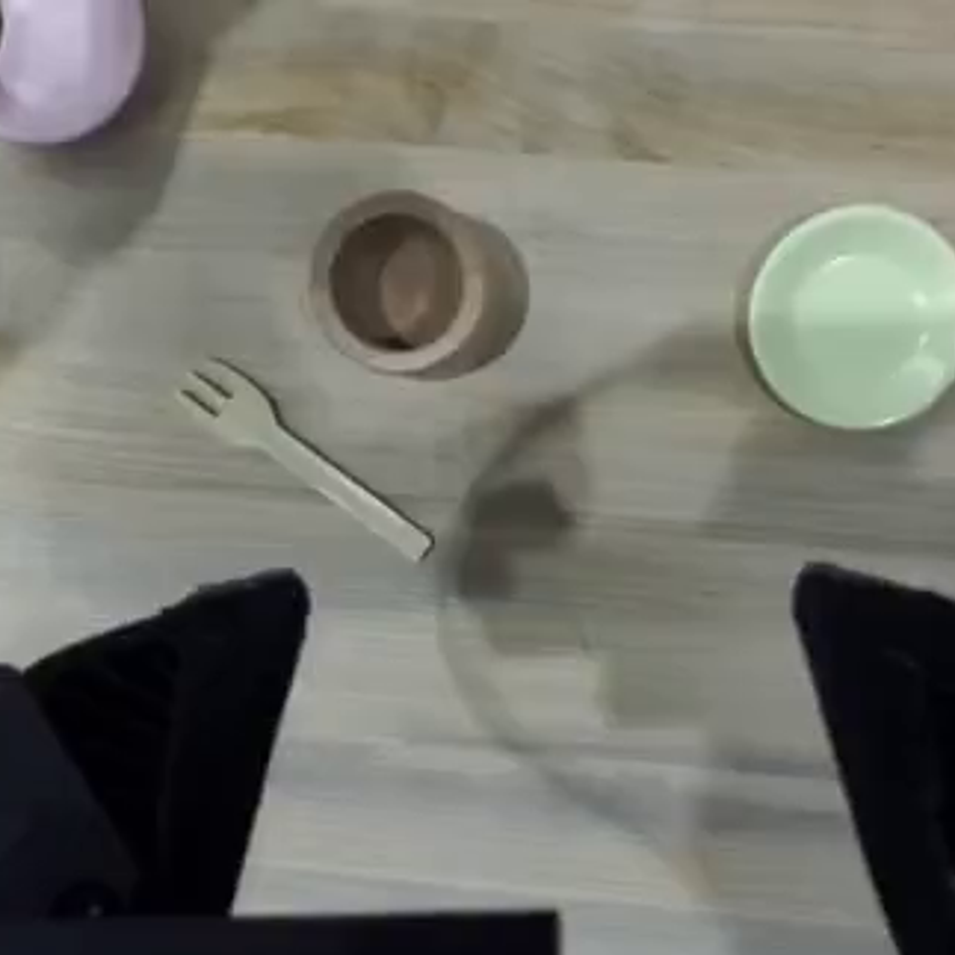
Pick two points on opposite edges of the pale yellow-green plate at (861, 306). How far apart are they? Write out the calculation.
Actual size ≈ 7.9 cm
Edge pixels: (860, 205), (860, 427)
Size in pixels = 427 - 205 = 222 px
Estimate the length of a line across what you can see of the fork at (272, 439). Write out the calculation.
Actual size ≈ 11.4 cm
Edge pixels: (190, 373), (421, 558)
Size in pixels = sqrt((421 - 190)^2 + (558 - 373)^2) = 296 px
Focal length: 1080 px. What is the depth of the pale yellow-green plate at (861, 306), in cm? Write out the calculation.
Depth = focal length * actual size / size in pixels = 1080 * 7.9 / 222 = 38.4 cm
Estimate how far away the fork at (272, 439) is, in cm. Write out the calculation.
Depth = focal length * actual size / size in pixels = 1080 * 11.4 / 296 = 41.6 cm
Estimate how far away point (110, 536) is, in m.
0.422
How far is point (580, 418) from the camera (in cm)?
40.8
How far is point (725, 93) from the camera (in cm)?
39.5
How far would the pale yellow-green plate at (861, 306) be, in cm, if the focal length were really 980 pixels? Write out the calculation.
Depth = focal length * actual size / size in pixels = 980 * 7.9 / 222 = 34.9 cm
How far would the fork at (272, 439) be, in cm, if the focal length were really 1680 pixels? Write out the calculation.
Depth = focal length * actual size / size in pixels = 1680 * 11.4 / 296 = 64.7 cm
